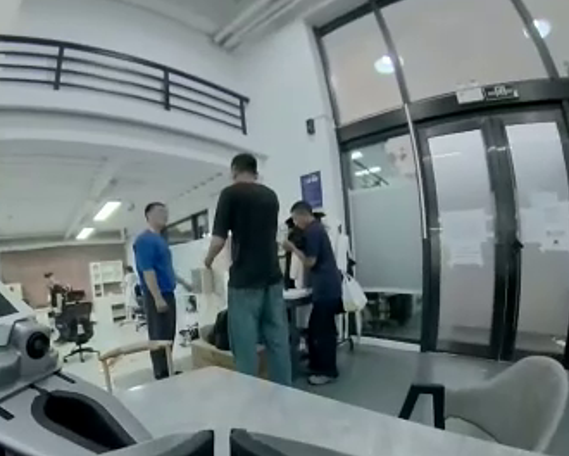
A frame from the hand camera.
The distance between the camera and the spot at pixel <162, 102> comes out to 2.83 metres.
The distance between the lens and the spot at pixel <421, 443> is 0.34 metres.
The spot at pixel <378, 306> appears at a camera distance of 3.02 metres.
